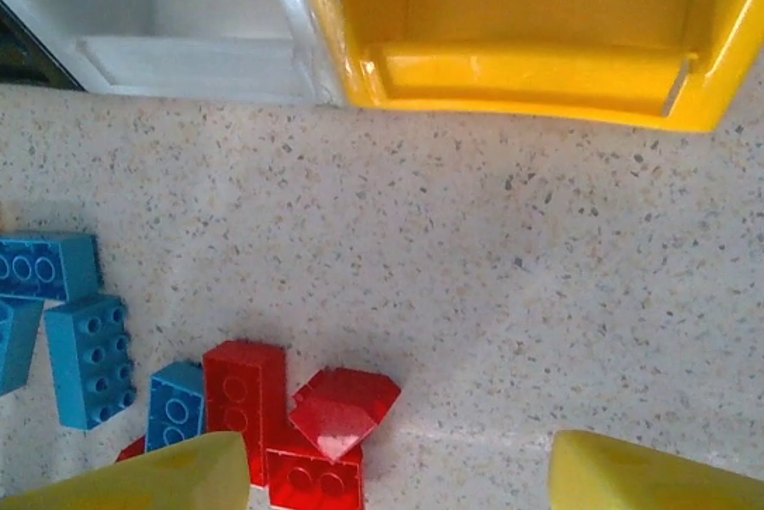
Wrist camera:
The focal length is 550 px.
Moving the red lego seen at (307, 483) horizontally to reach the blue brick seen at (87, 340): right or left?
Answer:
left
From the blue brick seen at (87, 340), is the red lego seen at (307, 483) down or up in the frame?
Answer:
down
